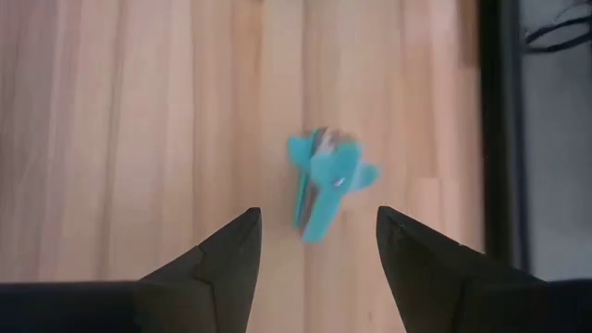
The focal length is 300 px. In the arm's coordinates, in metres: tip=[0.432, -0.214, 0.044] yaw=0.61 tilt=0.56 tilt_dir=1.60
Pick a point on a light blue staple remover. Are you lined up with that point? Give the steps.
Light blue staple remover: at (326, 153)
Spot straight below the gripper: (282, 212)
Error right in the image ≈ 0.006 m
Error up in the image ≈ 0.026 m
Image right, in the arm's axes = (cos(yaw), sin(yaw)) = (cos(0.61), sin(0.61)) = (0.820, 0.573)
Image up, in the arm's axes = (-sin(yaw), cos(yaw)) = (-0.573, 0.820)
Move = error right * image right + error up * image up = 0.006 * (0.820, 0.573) + 0.026 * (-0.573, 0.820) = (-0.010, 0.025) m
Target = tip + move = (0.432, -0.214) + (-0.010, 0.025) = (0.422, -0.189) m
Distance to move = sqrt((-0.010)^2 + 0.025^2) = 0.027 m
Lined up (within 0.02 m)? 0.027 >= 0.02, so no
